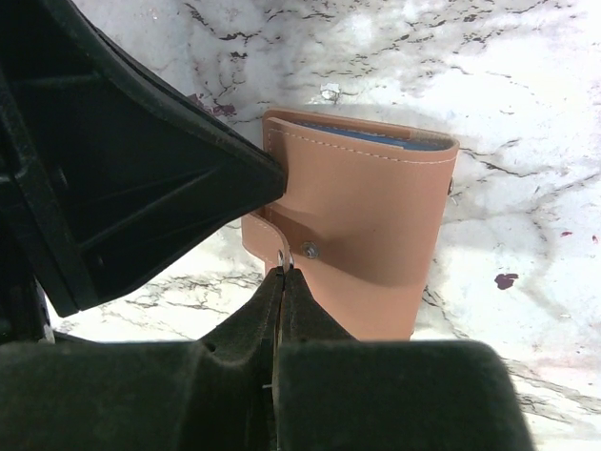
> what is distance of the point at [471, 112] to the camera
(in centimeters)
12.6 cm
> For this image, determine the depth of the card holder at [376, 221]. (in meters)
0.136 m
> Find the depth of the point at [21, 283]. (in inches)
3.4 in
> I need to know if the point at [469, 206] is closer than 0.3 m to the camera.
yes
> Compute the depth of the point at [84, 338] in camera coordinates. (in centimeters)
32.8 cm
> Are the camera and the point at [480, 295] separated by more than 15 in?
no
